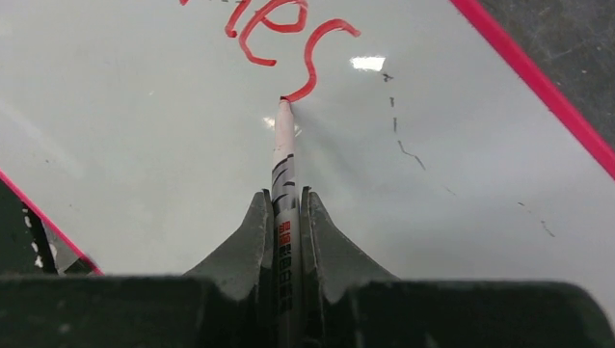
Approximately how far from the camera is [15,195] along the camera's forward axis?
12.74 inches

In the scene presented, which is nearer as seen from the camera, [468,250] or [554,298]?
[554,298]

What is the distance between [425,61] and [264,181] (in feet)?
0.322

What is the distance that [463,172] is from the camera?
0.552 feet

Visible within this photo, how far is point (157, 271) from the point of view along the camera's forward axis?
0.917ft

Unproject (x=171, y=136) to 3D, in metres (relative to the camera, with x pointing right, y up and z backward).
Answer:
(-0.073, 0.020, -0.220)

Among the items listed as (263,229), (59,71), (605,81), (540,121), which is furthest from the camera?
(605,81)

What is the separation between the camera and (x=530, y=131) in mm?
152

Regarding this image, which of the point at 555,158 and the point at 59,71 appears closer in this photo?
the point at 555,158

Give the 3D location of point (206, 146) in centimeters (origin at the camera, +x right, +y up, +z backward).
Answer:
(-5.2, 1.5, -21.3)

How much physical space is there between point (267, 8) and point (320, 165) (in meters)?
0.072

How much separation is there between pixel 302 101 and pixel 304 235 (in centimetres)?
9.3

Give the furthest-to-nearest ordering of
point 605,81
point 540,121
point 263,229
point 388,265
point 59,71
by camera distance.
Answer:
1. point 605,81
2. point 59,71
3. point 388,265
4. point 540,121
5. point 263,229

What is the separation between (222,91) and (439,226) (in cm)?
11.6

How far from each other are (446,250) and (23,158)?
0.275 meters

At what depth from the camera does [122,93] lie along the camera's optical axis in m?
0.218

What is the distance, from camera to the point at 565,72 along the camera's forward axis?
37.4 centimetres

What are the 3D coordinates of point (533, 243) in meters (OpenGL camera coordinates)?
(0.090, -0.028, -0.170)

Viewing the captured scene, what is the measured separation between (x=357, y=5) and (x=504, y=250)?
0.116 m

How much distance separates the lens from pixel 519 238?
0.561 ft

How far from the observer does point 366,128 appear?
0.176 m

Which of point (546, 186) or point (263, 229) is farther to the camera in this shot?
point (546, 186)

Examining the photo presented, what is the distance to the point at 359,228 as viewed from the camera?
0.658 ft
